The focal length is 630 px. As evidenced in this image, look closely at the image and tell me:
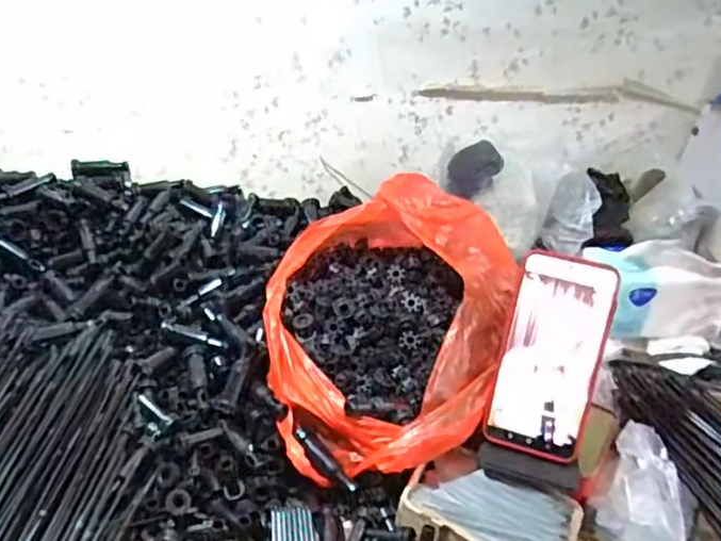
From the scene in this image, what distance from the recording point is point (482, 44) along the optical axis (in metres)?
0.79

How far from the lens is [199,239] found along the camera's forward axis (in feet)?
2.37

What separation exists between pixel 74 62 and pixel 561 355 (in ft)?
2.03

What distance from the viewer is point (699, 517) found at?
0.57 m

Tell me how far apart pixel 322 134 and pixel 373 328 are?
330mm

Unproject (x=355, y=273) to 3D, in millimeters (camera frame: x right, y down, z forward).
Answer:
(-6, 3, 644)

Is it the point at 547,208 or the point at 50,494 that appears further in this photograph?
the point at 547,208

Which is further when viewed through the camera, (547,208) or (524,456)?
(547,208)

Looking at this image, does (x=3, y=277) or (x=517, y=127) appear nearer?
(x=3, y=277)

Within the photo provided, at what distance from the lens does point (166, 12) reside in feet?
2.32

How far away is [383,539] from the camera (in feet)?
1.61

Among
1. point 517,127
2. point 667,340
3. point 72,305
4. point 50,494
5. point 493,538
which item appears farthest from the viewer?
point 517,127

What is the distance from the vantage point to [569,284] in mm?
531

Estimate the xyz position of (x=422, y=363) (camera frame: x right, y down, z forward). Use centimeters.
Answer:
(5.5, 8.3, 56.4)

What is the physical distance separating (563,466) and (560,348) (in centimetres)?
9.7

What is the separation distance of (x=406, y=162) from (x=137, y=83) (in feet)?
1.17

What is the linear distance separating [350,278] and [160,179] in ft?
1.04

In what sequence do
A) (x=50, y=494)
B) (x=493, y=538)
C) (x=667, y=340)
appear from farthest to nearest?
(x=667, y=340) > (x=493, y=538) > (x=50, y=494)

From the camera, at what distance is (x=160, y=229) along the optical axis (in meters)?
0.70

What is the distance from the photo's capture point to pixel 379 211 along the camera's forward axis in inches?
24.86

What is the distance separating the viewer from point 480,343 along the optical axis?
55.0cm

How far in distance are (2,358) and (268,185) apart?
41.0 centimetres

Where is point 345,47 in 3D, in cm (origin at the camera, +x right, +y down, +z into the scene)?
(-1.8, -26.9, 76.0)
